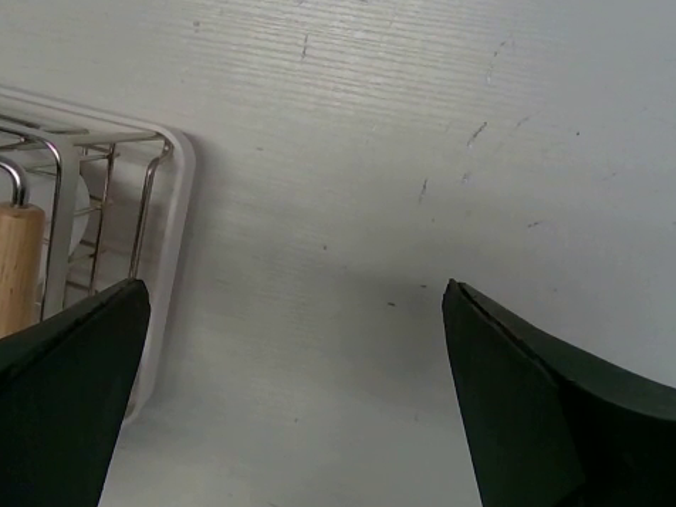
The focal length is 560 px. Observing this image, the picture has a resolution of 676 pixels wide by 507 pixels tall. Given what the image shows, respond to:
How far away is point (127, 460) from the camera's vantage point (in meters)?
0.379

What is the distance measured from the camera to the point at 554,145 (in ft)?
0.994

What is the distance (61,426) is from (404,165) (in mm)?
245

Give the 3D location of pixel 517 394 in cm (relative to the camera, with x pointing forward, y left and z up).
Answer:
(9.9, -3.1, -2.5)

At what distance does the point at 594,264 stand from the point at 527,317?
47 mm

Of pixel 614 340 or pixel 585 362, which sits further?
pixel 614 340

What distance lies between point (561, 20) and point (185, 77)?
0.684 ft

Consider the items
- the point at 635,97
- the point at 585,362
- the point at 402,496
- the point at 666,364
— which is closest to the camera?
the point at 585,362

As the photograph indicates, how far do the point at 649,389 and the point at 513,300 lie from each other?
0.820ft

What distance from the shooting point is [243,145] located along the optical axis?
1.055 feet

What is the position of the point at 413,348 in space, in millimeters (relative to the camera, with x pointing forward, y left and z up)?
(338, -45, -57)

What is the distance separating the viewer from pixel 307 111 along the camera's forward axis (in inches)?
12.33

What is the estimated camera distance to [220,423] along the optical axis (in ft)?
1.196

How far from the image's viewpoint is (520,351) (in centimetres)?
9.8

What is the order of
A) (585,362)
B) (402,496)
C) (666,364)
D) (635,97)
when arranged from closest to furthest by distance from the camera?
(585,362) → (635,97) → (666,364) → (402,496)

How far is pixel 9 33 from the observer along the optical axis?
1.053 ft

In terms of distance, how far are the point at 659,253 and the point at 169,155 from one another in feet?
0.900

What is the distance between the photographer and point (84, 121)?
0.325 metres

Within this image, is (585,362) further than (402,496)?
No

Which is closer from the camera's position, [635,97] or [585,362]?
[585,362]

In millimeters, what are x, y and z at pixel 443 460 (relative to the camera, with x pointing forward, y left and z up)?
(353, -66, -129)

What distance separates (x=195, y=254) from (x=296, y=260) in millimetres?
63

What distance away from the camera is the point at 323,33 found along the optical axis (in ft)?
0.993
